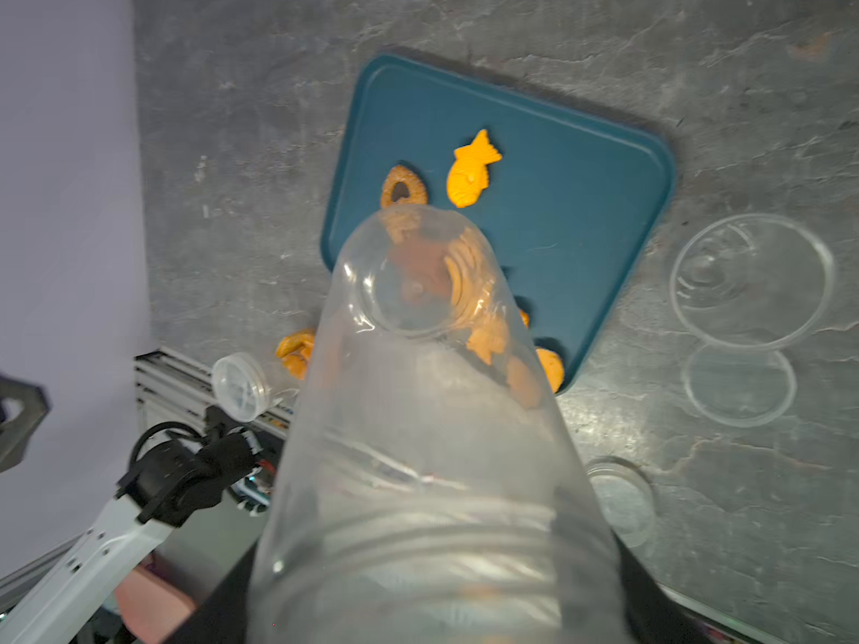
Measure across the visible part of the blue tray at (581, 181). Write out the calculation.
Actual size ≈ 31.2 cm
Opposite edges: (347, 127), (628, 273)
Size in pixels = √((628 - 347)² + (273 - 127)²) = 317 px
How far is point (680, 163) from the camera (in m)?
0.28
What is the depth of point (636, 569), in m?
0.08
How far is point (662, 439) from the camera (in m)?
0.31
